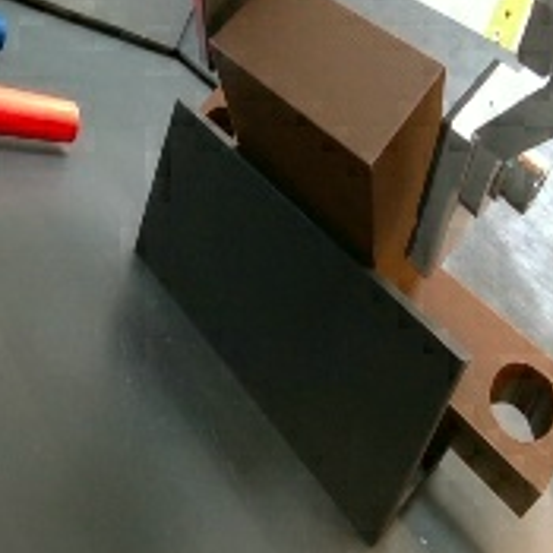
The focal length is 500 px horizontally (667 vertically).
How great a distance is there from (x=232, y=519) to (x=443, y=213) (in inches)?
2.95

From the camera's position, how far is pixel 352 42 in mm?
129

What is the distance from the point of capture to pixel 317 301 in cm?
14.6

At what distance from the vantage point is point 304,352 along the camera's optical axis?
14.9 centimetres

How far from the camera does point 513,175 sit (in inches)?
3.85

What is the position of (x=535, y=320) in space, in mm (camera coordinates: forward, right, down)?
(331, 175, 22)

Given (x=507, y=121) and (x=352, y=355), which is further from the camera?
(x=352, y=355)

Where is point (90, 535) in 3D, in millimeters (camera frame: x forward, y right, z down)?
(105, -38, 40)

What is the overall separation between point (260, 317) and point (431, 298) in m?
0.060

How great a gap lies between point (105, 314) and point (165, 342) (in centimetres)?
2.0

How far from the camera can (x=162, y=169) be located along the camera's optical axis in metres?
0.183

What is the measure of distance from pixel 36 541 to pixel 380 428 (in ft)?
0.275

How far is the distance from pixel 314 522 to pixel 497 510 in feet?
0.282

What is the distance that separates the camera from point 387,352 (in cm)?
13.4

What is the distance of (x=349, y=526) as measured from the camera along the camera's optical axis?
142 mm

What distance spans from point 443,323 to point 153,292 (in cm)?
10.3

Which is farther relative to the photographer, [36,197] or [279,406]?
[36,197]

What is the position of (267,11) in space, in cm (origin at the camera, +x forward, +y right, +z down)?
(14.0, -0.3, -5.8)

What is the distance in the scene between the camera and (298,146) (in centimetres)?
13.4

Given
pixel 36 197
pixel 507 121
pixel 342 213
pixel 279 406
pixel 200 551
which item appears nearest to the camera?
pixel 507 121

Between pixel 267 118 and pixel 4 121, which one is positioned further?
pixel 4 121

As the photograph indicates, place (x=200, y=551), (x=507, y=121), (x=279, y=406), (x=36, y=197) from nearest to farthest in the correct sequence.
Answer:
(x=507, y=121), (x=200, y=551), (x=279, y=406), (x=36, y=197)

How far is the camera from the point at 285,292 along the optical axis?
0.153 metres
